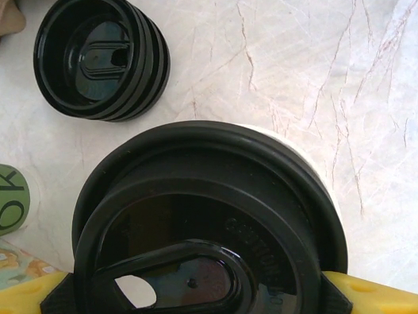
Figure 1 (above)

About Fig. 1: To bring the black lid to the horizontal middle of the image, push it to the right.
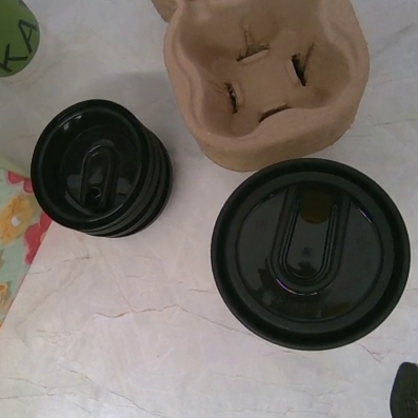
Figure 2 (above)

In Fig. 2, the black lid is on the right.
